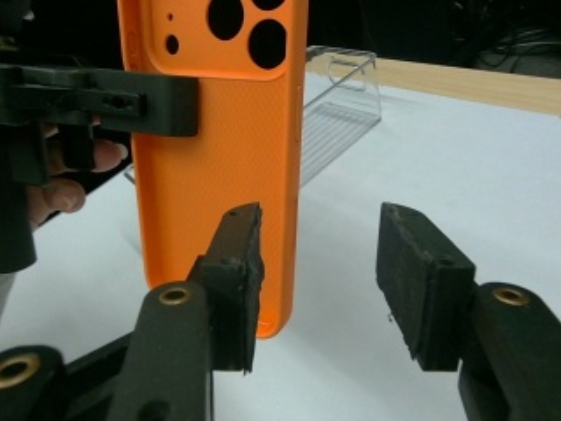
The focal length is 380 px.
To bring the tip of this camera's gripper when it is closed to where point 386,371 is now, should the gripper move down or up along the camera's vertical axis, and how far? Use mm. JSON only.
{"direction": "down", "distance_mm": 91}

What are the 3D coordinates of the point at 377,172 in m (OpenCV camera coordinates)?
(0.092, -0.036, 0.360)

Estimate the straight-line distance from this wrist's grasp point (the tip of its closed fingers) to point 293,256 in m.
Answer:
0.039

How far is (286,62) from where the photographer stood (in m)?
0.119

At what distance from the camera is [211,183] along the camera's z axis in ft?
0.521

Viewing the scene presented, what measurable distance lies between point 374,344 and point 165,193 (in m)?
0.162

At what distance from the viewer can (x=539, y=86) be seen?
0.410m

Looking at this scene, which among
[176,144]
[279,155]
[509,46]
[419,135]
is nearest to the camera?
[279,155]

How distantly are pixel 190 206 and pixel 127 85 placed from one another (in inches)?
2.14

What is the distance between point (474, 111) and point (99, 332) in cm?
40.8

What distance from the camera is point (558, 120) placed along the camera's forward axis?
337 millimetres

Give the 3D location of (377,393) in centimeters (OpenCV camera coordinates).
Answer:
(5.7, 10.7, 22.2)

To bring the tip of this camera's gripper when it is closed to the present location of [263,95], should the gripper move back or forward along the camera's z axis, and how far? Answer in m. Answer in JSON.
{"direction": "forward", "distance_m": 0.024}

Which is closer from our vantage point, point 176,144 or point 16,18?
point 176,144

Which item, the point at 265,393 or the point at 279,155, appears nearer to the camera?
the point at 279,155

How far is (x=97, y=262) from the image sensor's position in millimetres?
389

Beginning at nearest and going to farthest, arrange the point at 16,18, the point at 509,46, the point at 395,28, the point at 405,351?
the point at 16,18, the point at 405,351, the point at 395,28, the point at 509,46

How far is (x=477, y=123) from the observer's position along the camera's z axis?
14.46 inches

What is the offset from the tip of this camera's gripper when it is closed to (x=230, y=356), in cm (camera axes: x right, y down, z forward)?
(-2.0, 2.0, -4.4)

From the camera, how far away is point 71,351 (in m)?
0.315

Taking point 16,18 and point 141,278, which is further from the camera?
point 141,278

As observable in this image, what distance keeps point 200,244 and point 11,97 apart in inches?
3.51

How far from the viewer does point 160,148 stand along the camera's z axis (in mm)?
165

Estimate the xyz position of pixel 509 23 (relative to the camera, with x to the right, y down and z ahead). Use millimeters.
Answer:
(1037, -846, 1693)

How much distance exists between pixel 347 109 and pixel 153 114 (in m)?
0.343

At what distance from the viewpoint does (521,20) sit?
1693 mm

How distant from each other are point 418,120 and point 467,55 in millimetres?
1434
